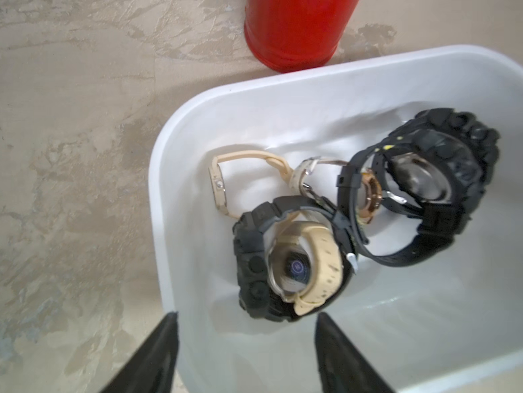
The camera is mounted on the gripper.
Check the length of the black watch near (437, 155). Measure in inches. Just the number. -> 4.5
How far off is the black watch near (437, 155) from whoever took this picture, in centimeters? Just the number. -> 13.2
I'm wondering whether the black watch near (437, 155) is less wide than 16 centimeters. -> Yes
